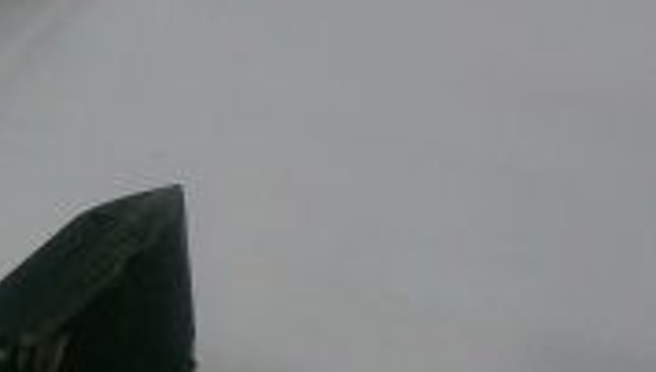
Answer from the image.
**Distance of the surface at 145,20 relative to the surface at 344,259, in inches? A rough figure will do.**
4 in

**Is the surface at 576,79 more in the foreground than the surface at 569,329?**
no

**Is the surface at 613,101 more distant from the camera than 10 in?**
no

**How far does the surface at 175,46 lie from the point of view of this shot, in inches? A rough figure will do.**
9 in

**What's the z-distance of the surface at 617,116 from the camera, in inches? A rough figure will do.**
8 in

